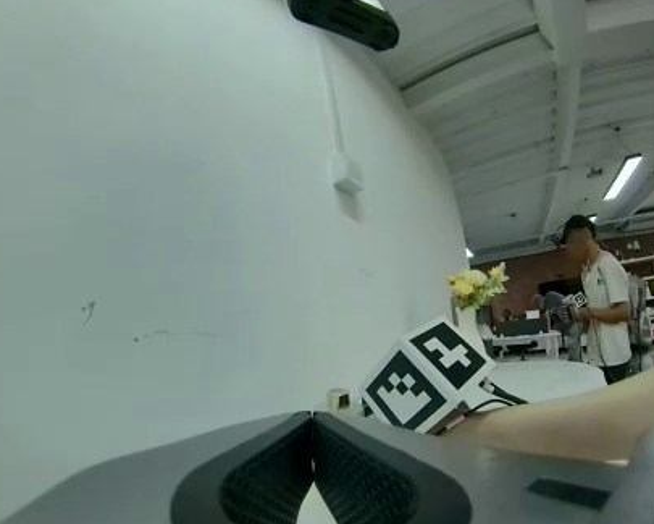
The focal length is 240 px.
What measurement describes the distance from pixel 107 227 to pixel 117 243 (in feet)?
0.080

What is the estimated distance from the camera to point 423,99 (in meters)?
1.581

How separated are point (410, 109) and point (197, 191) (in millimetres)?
1833

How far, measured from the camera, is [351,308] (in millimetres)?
584

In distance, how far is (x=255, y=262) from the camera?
404 millimetres

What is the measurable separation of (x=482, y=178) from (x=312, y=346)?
11.079 ft

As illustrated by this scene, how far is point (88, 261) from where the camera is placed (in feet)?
0.704

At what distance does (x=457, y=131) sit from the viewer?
2.130 metres

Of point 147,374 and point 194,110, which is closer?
point 147,374

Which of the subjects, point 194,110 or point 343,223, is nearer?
point 194,110

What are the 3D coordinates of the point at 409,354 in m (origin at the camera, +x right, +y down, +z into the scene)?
(0.061, 0.067, 0.166)

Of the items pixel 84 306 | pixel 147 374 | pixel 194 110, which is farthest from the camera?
pixel 194 110

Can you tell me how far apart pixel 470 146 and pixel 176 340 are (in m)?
2.980

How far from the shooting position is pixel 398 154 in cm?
114.7

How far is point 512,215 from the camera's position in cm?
383.9

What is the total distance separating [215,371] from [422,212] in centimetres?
120.9

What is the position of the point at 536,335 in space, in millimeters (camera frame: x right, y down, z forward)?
(3304, 1034, 3059)

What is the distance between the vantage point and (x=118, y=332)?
0.733ft

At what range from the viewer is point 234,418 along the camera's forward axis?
0.302 meters

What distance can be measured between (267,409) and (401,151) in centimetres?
127.7

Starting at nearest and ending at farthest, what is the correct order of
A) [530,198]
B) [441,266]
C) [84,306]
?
[84,306] < [441,266] < [530,198]

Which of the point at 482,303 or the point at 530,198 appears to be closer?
the point at 482,303

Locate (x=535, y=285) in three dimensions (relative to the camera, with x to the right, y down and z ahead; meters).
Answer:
(4.452, 0.364, 4.356)
